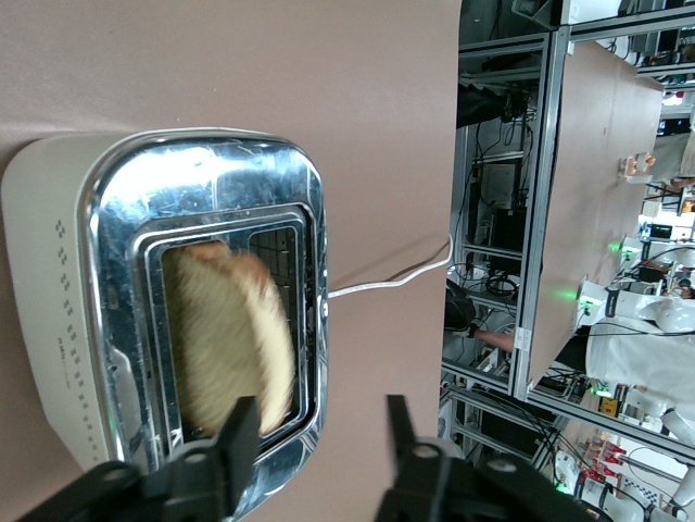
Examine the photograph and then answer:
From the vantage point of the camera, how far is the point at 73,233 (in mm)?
183

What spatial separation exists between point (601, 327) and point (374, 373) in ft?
5.33

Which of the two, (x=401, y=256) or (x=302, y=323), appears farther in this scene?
(x=401, y=256)

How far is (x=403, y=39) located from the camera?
1.970 feet

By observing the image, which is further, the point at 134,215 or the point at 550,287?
the point at 550,287

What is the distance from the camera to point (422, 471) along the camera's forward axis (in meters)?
0.11

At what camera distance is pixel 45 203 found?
20.9 centimetres

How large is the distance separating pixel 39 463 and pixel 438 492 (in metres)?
0.38

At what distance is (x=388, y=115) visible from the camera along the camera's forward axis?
605mm

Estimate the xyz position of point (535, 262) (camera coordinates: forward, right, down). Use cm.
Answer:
(137.0, 60.7, 0.0)

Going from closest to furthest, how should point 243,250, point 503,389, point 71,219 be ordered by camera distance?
1. point 71,219
2. point 243,250
3. point 503,389

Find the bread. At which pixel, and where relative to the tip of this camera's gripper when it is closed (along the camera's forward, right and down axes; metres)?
(228, 348), offset (0.048, -0.051, -0.017)

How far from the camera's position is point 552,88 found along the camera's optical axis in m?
1.23

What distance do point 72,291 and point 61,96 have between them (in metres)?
0.19

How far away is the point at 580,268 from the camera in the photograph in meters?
1.79

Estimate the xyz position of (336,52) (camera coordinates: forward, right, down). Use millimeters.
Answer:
(505, -17, -253)

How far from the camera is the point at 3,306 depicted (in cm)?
30.0

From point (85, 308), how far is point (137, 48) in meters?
0.25
